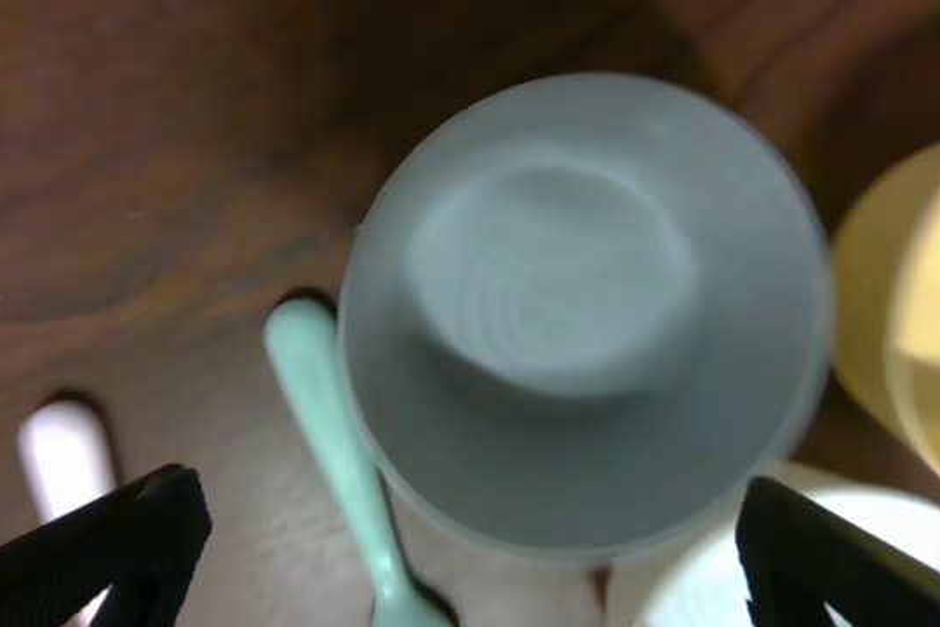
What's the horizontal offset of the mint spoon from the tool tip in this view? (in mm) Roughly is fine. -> 37 mm to the left
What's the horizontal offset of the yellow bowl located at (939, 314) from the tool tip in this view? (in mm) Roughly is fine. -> 161 mm to the right
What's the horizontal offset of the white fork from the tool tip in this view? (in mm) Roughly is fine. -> 122 mm to the left
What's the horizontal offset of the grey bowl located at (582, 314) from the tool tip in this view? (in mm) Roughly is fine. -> 37 mm to the right
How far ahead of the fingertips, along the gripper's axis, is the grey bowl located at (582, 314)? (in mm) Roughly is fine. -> 92 mm
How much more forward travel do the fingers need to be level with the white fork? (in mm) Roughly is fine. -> 66 mm
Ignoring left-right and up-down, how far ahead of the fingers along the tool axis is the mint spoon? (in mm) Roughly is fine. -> 73 mm
